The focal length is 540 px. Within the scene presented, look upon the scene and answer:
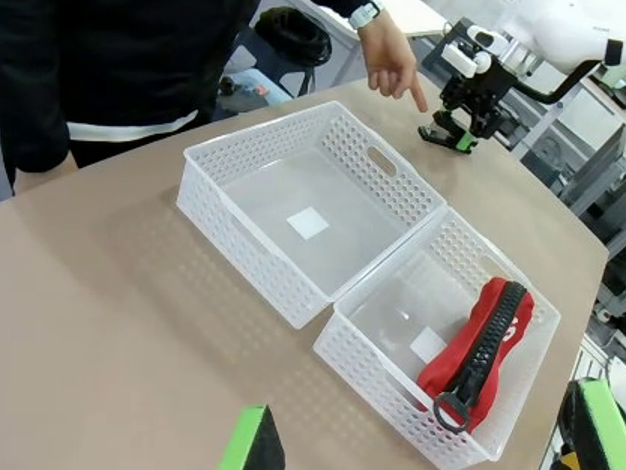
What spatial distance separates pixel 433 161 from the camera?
0.911m

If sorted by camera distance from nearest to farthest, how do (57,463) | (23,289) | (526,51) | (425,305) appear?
(57,463)
(23,289)
(425,305)
(526,51)

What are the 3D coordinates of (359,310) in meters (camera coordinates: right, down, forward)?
(0.052, 0.084, 0.606)

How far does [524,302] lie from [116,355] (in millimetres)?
460

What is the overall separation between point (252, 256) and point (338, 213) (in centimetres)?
18.9

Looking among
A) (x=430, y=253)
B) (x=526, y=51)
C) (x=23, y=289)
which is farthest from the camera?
(x=526, y=51)

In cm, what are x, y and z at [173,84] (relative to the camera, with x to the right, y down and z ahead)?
(-18.6, -19.7, 68.7)

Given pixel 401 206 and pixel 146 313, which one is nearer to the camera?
pixel 146 313

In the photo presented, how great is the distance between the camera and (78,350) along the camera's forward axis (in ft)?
1.415

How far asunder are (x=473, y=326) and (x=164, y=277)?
338 mm

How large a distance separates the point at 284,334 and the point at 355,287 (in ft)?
0.287

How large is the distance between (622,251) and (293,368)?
2.480m

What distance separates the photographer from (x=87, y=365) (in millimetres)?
427

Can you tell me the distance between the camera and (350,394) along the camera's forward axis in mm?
528

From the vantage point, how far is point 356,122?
2.389ft

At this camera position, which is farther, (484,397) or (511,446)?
(511,446)

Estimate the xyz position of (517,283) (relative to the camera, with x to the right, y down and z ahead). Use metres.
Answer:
(0.242, 0.057, 0.615)

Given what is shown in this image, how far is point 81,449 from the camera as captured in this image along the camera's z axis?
14.92 inches

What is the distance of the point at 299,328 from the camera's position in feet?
1.809

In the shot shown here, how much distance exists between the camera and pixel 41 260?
46.7 centimetres

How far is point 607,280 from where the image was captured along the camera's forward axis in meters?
2.514

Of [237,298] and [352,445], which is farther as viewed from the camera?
[237,298]

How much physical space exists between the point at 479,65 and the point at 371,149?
0.253 metres
